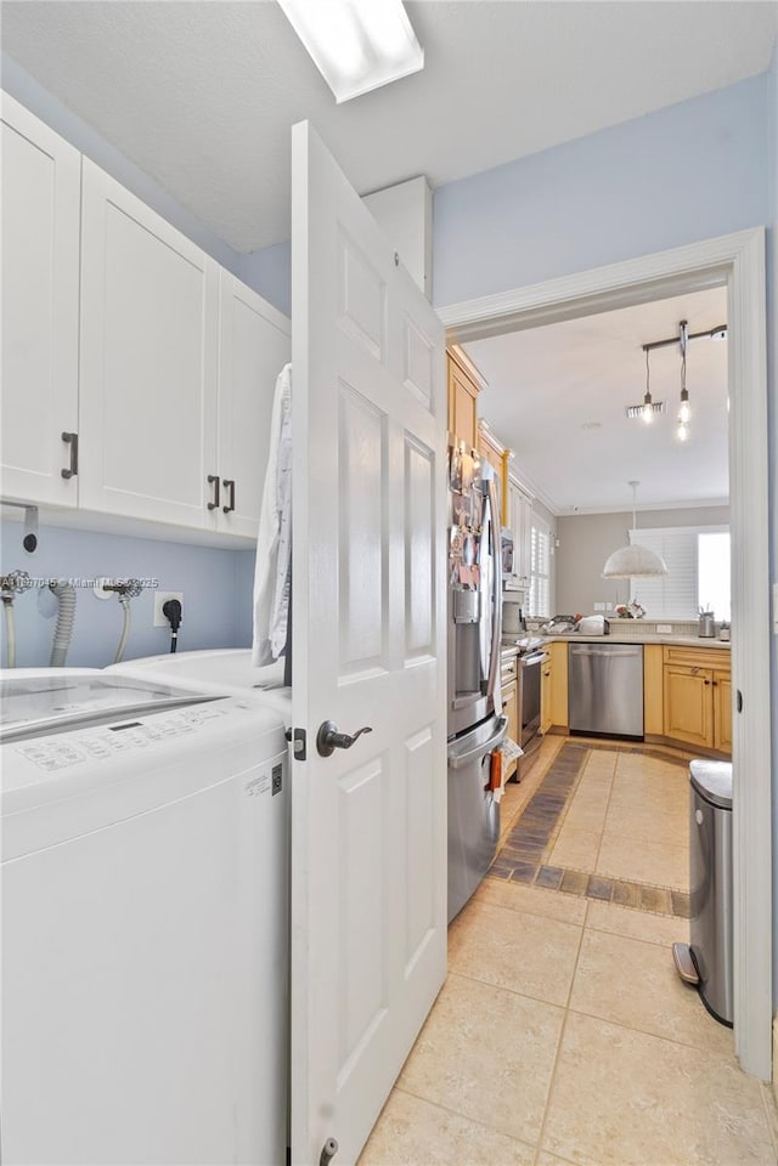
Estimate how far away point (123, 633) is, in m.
1.786
